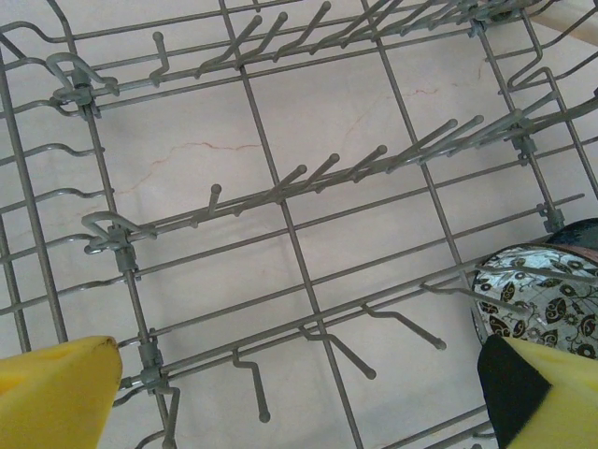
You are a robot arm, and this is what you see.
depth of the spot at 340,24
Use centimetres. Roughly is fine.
30 centimetres.
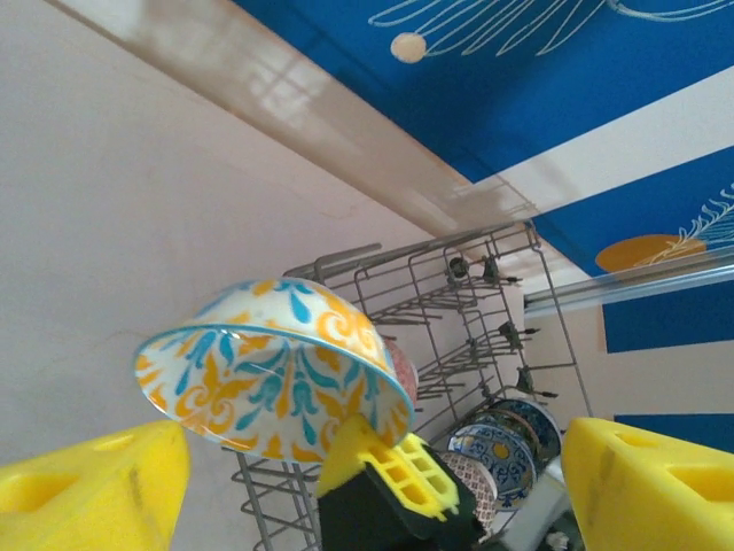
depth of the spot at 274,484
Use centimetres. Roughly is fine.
47 centimetres.
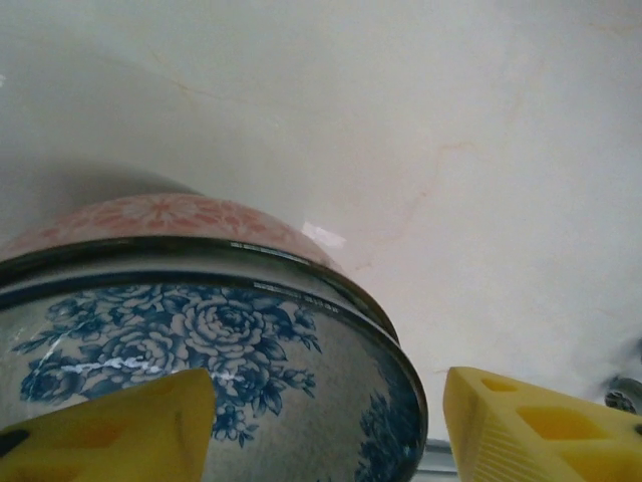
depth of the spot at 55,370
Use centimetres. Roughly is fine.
11 centimetres.
